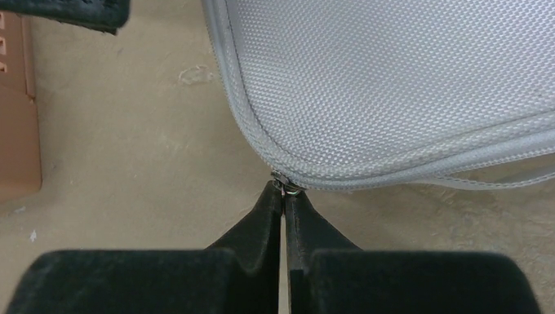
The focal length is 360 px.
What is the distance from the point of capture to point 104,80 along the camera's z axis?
24.7 cm

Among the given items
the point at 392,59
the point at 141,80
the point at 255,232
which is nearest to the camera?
the point at 255,232

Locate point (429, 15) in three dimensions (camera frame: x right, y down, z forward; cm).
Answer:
(4.9, -4.6, 11.2)

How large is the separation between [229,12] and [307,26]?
2.9 cm

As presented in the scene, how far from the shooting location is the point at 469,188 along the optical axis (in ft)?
0.597

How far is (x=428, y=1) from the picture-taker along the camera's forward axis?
114 mm

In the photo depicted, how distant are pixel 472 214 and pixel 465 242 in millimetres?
15

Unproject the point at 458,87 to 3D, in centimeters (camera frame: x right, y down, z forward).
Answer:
(5.5, -2.1, 10.5)

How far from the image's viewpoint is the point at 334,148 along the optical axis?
0.361ft

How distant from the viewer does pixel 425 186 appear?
7.50 inches

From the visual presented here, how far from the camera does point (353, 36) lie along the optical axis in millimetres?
117

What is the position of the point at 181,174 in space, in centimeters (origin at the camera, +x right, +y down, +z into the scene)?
(-5.9, 1.1, 22.2)

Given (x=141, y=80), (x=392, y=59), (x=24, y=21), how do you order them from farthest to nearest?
1. (x=24, y=21)
2. (x=141, y=80)
3. (x=392, y=59)

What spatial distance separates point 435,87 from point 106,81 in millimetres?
220

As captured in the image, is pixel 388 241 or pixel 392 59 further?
pixel 388 241

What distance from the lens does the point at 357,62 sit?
0.114 m

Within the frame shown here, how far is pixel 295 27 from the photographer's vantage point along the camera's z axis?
122 mm

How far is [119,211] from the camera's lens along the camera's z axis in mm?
227

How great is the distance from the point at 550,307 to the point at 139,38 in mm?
288

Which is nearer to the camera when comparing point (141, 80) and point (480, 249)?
point (480, 249)

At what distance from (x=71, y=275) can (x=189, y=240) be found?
0.187m

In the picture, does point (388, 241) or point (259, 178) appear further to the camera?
point (259, 178)

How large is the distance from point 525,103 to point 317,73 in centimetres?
6.2
